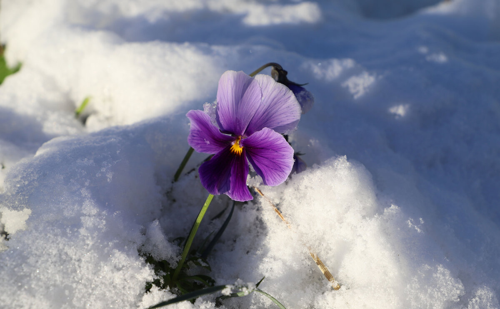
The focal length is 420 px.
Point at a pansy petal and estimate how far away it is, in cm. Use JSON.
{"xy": [236, 101], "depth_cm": 15.6}
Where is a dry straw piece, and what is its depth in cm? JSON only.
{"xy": [310, 250], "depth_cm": 18.3}
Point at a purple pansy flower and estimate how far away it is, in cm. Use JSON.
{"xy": [245, 134], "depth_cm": 16.2}
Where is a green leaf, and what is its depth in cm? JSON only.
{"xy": [218, 233], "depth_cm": 18.9}
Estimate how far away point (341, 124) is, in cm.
23.9
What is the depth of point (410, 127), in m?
0.256
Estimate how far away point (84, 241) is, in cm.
16.3
